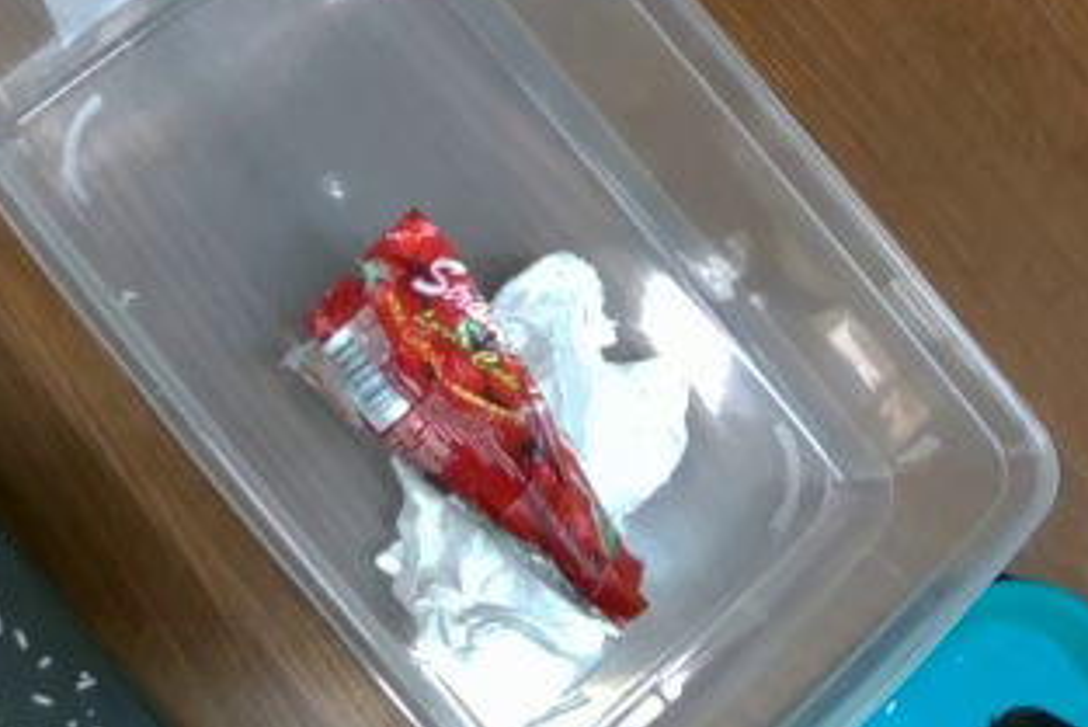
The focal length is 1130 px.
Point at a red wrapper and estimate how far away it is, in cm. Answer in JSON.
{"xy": [415, 363], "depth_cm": 33.7}
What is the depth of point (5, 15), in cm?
33.5
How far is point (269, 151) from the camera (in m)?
0.407
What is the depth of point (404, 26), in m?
0.422
